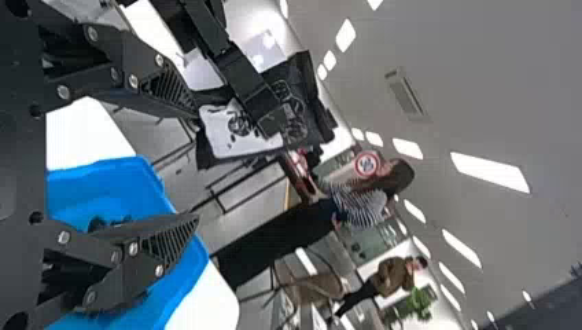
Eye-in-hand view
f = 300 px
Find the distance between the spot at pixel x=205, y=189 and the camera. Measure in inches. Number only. 121.5
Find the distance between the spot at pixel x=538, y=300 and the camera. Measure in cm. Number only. 141.6
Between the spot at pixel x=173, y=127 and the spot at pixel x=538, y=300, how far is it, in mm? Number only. 3242
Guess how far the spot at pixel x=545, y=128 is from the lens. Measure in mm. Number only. 2395
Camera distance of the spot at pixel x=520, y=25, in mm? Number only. 2187
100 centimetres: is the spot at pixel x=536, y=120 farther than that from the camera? yes
